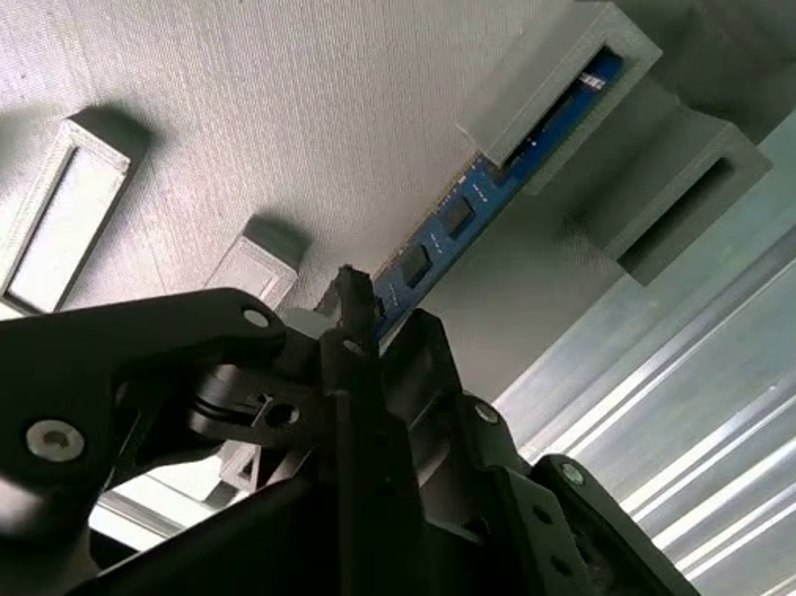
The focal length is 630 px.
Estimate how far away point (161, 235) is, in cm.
16.5
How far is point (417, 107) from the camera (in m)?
0.148
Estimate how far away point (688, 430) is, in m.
0.202
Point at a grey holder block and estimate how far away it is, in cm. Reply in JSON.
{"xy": [642, 217], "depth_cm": 13.6}
